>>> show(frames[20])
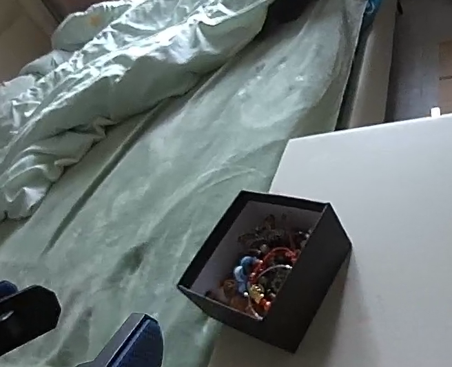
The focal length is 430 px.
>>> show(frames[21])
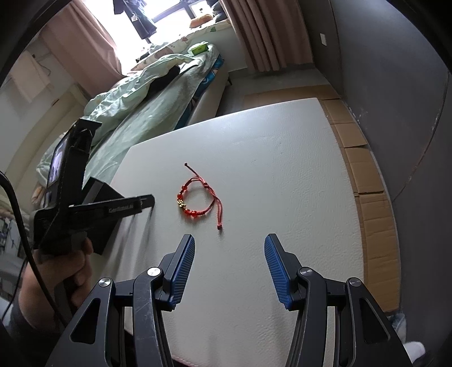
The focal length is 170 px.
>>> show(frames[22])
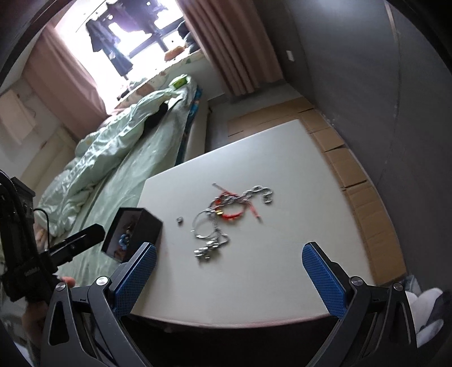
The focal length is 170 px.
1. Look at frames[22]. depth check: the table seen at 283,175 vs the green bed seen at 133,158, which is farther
the green bed
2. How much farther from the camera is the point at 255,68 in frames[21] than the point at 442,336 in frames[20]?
0.959 m
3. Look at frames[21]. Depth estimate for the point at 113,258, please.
0.211 m
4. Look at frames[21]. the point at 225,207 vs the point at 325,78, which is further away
the point at 325,78
